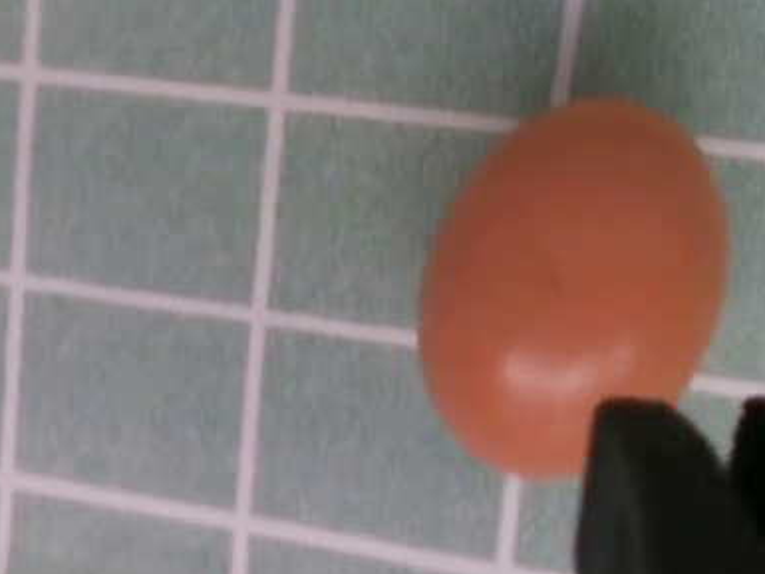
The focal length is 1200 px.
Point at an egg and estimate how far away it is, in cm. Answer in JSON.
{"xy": [575, 279], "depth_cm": 16.8}
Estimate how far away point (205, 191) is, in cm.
22.5
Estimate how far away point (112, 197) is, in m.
0.23
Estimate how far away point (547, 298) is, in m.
0.17
